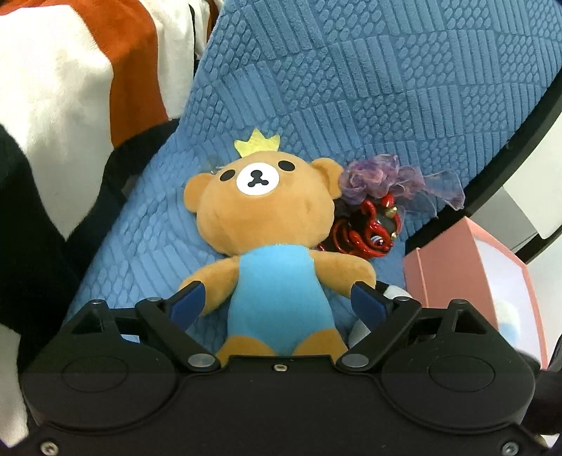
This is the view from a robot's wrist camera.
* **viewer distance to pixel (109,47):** 6.0 inches
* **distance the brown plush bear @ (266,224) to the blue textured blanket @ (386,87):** 6.8 inches
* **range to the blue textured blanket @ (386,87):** 8.4 inches
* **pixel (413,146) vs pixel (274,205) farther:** pixel (413,146)
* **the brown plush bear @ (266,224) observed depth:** 7.7 inches
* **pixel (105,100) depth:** 6.8 inches
